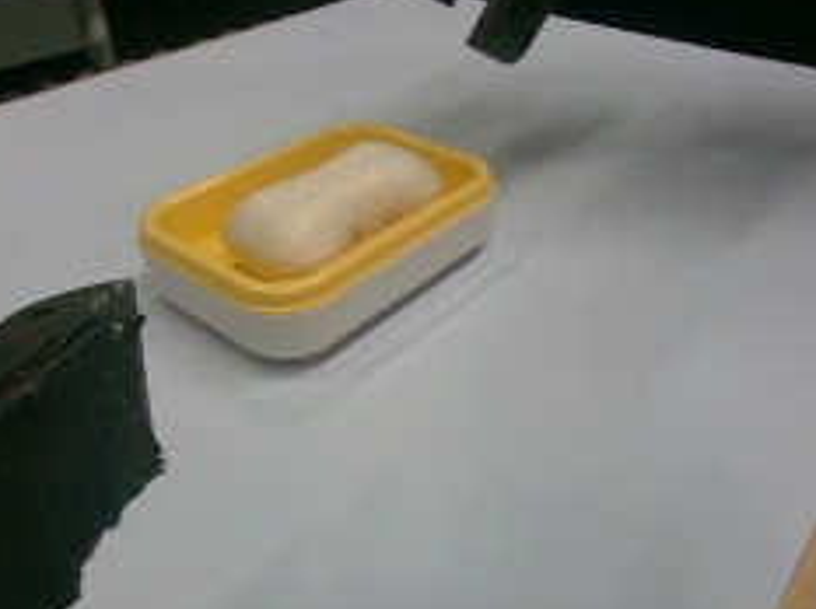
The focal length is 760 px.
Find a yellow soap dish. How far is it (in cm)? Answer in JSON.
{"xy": [288, 316], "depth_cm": 25.5}
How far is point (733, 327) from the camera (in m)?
0.293
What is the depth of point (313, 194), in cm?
29.3
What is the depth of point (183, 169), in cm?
40.7
